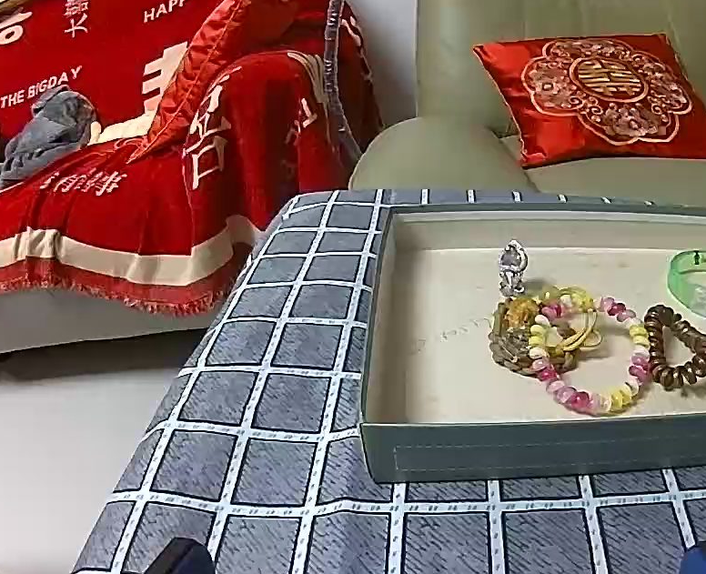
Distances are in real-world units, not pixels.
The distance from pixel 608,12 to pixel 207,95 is 867 mm.
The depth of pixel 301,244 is 425 mm.
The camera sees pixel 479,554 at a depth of 190 mm.
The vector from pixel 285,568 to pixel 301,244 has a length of 267 mm.
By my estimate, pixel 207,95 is 861 mm from the camera.
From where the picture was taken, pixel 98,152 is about 1163 mm away.
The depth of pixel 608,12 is 1066 mm.
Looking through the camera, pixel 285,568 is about 199 mm away.
